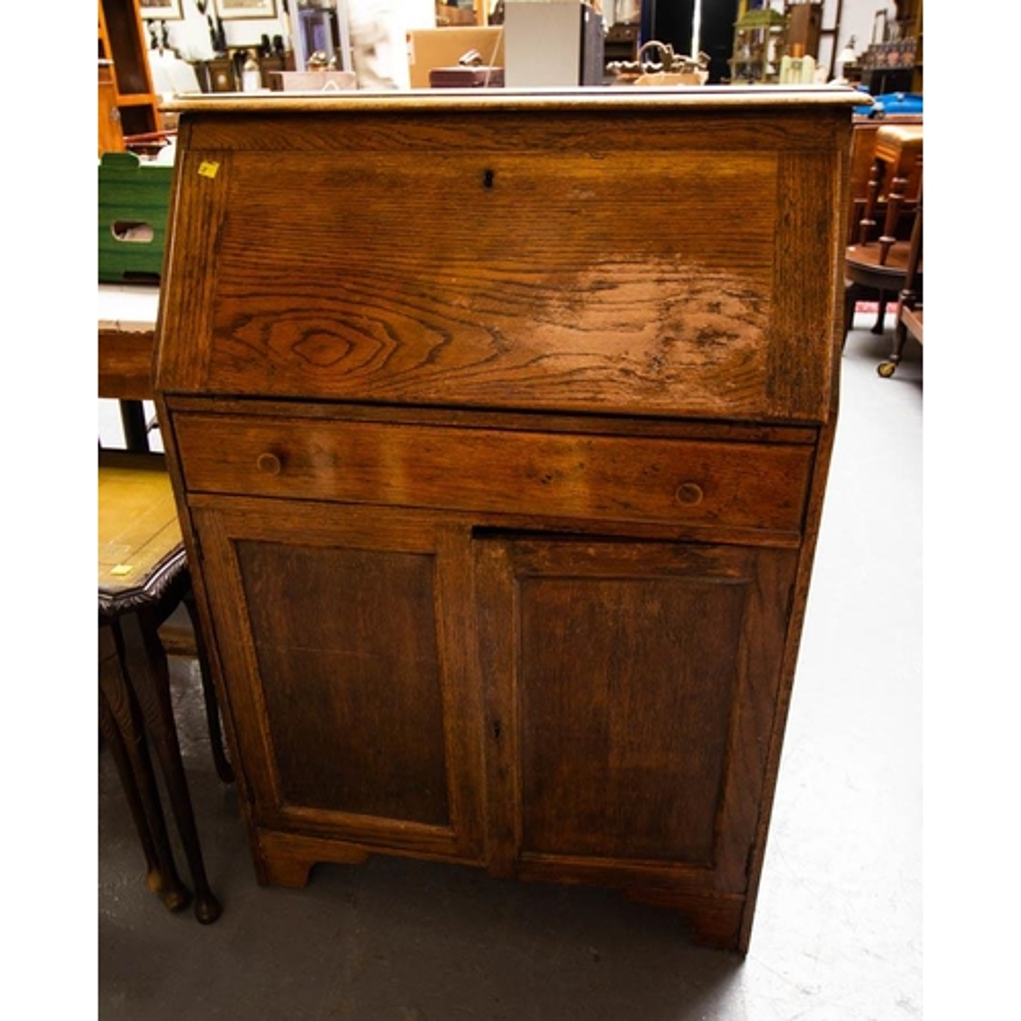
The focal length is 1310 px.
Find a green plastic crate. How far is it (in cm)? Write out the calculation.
Pixel: (133, 217)
Endpoints: (129, 282), (133, 154)
Span in pixels = sqrt((133 - 129)^2 + (282 - 154)^2) = 128 px
True span ≈ 18.7 cm
Depth = focal length * true span / span in pixels = 1310 * 18.7 / 128 = 191.4 cm
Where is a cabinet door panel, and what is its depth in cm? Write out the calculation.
Pixel: (348, 668)
Endpoints: (282, 505), (425, 852)
Span in pixels = sqrt((425 - 282)^2 + (852 - 505)^2) = 375 px
True span ≈ 49.4 cm
Depth = focal length * true span / span in pixels = 1310 * 49.4 / 375 = 172.6 cm
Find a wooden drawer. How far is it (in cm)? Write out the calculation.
Pixel: (495, 468)
Endpoints: (182, 450), (807, 487)
Span in pixels = sqrt((807 - 182)^2 + (487 - 450)^2) = 626 px
True span ≈ 73.5 cm
Depth = focal length * true span / span in pixels = 1310 * 73.5 / 626 = 153.8 cm
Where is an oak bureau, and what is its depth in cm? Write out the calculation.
Pixel: (505, 466)
Endpoints: (487, 92), (529, 877)
Span in pixels = sqrt((529 - 487)^2 + (877 - 92)^2) = 786 px
True span ≈ 93.0 cm
Depth = focal length * true span / span in pixels = 1310 * 93.0 / 786 = 155.0 cm
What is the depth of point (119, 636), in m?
1.713
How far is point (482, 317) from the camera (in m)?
1.498
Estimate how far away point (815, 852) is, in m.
2.012
